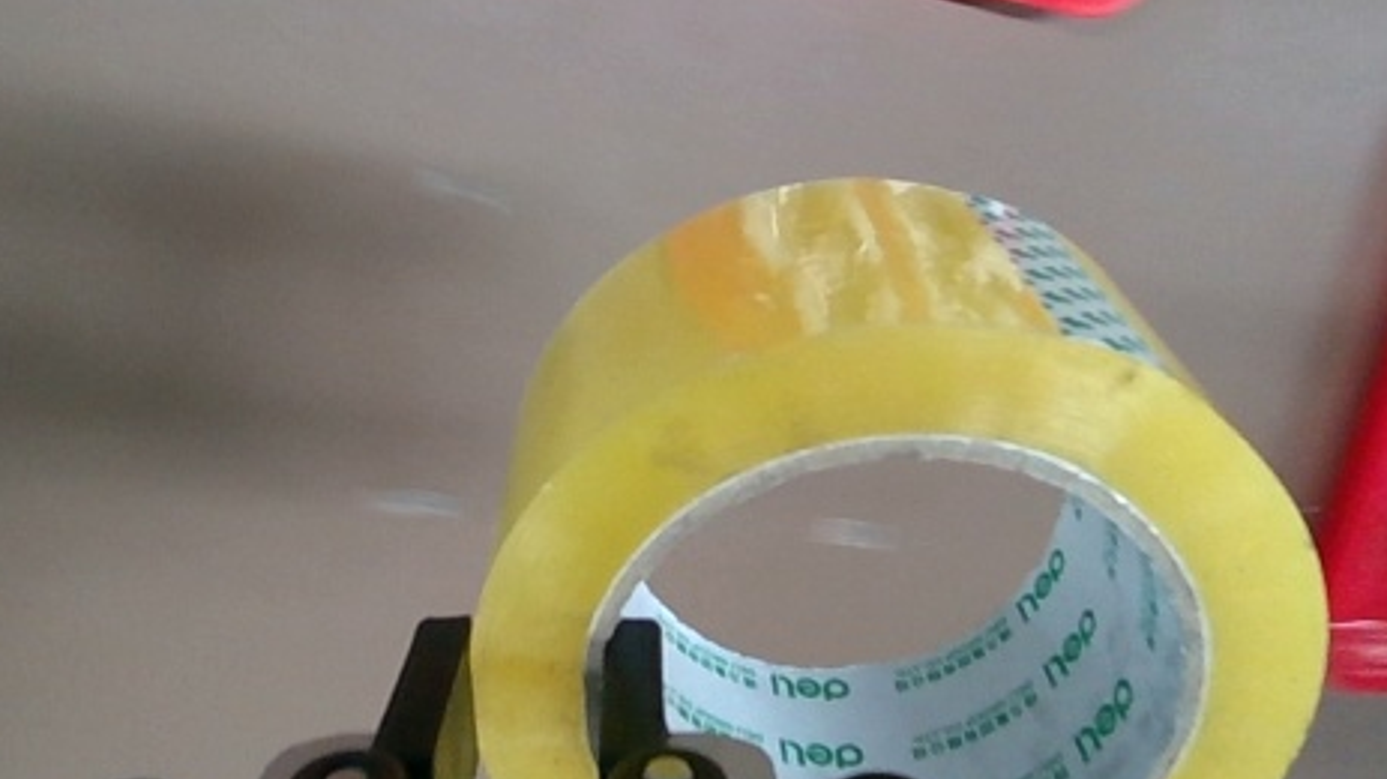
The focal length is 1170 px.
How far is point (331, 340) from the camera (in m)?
0.44
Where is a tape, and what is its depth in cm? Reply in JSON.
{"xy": [813, 331], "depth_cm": 12.6}
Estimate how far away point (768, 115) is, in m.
0.47
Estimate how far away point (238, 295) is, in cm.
42.5
